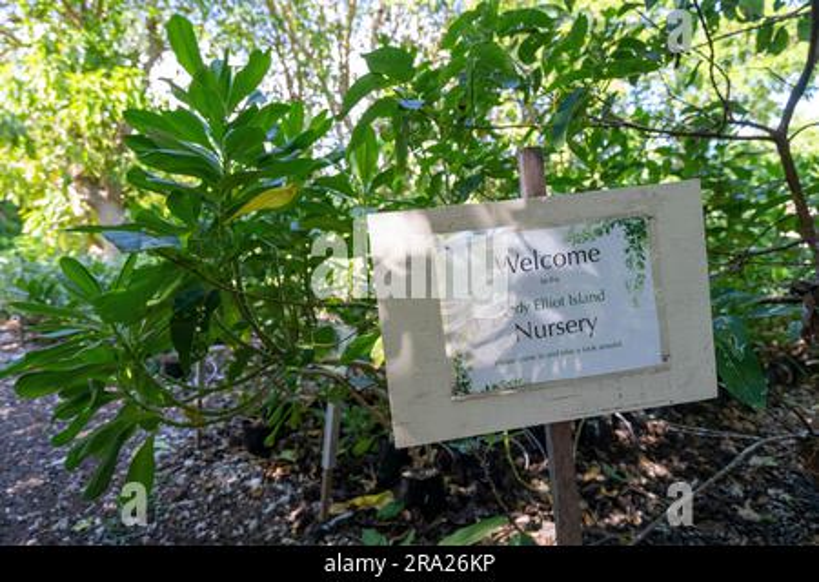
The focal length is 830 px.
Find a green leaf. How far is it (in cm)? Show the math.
Location: (57, 381)
Edge pixels: (15, 388), (110, 370)
Apparent size = √((110 - 15)² + (388 - 370)²) = 97 px
True size ≈ 13.3 cm
Distance = focal length × true size / apparent size = 830 × 13.3 / 97 = 113.8 cm
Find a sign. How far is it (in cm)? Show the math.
Location: (543, 310)
Edge pixels: (383, 335), (707, 284)
Apparent size = √((707 - 383)² + (335 - 284)²) = 328 px
True size ≈ 44.9 cm
Distance = focal length × true size / apparent size = 830 × 44.9 / 328 = 113.6 cm
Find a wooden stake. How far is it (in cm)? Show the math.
Location: (557, 428)
Edge pixels: (528, 148), (572, 544)
Apparent size = √((572 - 528)² + (544 - 148)²) = 398 px
True size ≈ 60.0 cm
Distance = focal length × true size / apparent size = 830 × 60.0 / 398 = 125.1 cm
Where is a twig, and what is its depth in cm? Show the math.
Location: (717, 477)
Edge pixels: (632, 539), (807, 433)
Apparent size = √((807 - 632)² + (539 - 433)²) = 205 px
True size ≈ 32.1 cm
Distance = focal length × true size / apparent size = 830 × 32.1 / 205 = 130.0 cm
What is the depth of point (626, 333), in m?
1.168
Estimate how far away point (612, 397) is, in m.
1.171
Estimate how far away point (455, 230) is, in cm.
111.2
